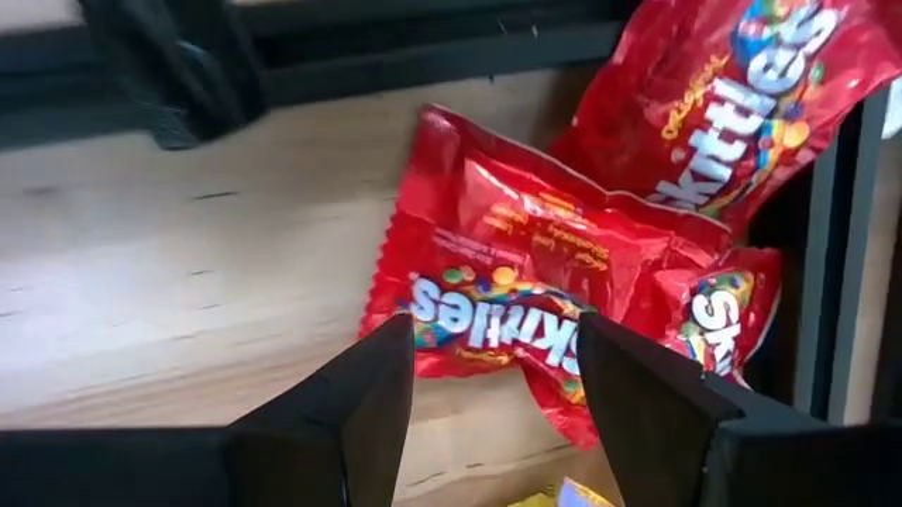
> What movement along the gripper's own three axes takes its tips to the red candy packet at pixel (515, 304) in millimeters? Answer in JSON. Positive means right and down and forward.
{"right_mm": 4, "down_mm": -2, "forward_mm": 11}
> lateral offset of the black frame rail at pixel (832, 254) from the gripper fingers in millimeters? Answer in JSON. Positive means right.
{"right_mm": 93}
> What's the z-distance of the black frame rail at pixel (832, 254) from the camera in millimeters? Answer in JSON.
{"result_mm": 127}
